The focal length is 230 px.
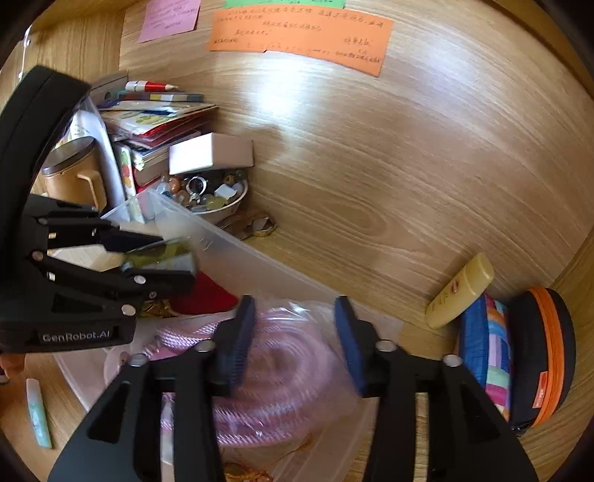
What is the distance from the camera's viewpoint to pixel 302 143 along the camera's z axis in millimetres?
227

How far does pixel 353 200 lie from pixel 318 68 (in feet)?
0.475

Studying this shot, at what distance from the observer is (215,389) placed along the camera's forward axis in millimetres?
64

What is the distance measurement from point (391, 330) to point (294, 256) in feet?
0.518

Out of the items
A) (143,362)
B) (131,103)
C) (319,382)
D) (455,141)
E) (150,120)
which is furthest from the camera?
(131,103)

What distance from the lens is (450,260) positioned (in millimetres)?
220

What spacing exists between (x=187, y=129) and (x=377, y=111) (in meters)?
0.207

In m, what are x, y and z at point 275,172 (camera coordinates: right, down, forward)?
(-0.021, -0.087, 0.261)

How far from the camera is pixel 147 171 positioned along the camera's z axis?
8.43 inches

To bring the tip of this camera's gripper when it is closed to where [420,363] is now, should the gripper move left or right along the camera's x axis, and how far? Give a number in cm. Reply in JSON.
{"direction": "right", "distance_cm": 4.8}

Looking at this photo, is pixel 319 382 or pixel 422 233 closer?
pixel 319 382

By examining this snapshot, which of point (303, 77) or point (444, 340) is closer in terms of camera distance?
point (303, 77)

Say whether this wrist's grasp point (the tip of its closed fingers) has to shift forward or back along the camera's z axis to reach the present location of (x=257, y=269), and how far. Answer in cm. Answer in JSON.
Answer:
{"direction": "forward", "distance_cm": 4.0}

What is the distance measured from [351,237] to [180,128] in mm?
236

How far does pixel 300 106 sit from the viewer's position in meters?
0.203

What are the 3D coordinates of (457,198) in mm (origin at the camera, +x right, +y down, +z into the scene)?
(163, -48, 183)

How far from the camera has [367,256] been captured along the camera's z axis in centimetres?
26.9

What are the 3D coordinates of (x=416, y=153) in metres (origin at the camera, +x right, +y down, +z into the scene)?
(0.116, -0.088, 0.181)

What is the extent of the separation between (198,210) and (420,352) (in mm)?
278

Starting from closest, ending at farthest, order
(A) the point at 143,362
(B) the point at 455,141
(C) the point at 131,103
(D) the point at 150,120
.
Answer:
(A) the point at 143,362, (B) the point at 455,141, (D) the point at 150,120, (C) the point at 131,103

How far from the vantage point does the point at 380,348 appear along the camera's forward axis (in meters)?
0.077

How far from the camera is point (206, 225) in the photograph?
17.4cm

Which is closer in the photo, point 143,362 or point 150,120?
point 143,362

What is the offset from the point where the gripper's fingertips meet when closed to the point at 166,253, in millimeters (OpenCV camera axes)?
(-84, -32, 6)

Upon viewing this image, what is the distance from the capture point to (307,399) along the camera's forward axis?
3.62 inches

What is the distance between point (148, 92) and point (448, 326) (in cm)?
49.8

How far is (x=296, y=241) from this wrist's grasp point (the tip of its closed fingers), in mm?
168
